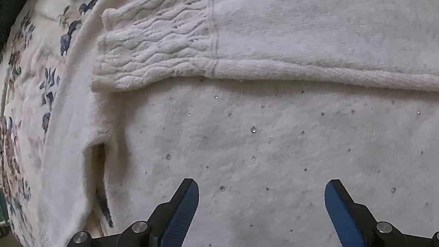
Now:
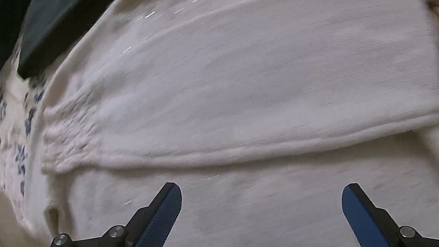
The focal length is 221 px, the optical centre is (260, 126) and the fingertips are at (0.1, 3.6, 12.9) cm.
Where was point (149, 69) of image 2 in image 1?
out of view
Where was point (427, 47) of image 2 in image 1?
out of view
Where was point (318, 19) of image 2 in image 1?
out of view
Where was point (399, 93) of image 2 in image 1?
out of view
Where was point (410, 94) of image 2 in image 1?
out of view
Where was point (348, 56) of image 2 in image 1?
out of view
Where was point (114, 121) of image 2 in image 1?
[249, 16]
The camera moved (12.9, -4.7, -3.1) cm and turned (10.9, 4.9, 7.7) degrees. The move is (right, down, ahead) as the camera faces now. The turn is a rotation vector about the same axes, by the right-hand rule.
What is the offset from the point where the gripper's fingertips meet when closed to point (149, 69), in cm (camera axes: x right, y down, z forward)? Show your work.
Same point in image 1: out of view, so can't triangulate
Depth by eye ≈ 21.7 cm
Right of the camera ≈ -12.4 cm
Down from the camera ≈ -6.3 cm
Offset = (right, down, depth) - fingertips = (-12.4, -6.3, 21.7) - (0.1, 3.6, 12.9) = (-12.5, -9.9, 8.8) cm
Between the fingers? no
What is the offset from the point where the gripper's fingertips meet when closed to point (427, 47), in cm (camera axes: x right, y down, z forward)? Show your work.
Same point in image 1: out of view, so can't triangulate
Depth by eye ≈ 15.1 cm
Right of the camera ≈ 15.5 cm
Down from the camera ≈ -7.3 cm
Offset = (right, down, depth) - fingertips = (15.5, -7.3, 15.1) - (0.1, 3.6, 12.9) = (15.4, -10.9, 2.2) cm
Between the fingers? no
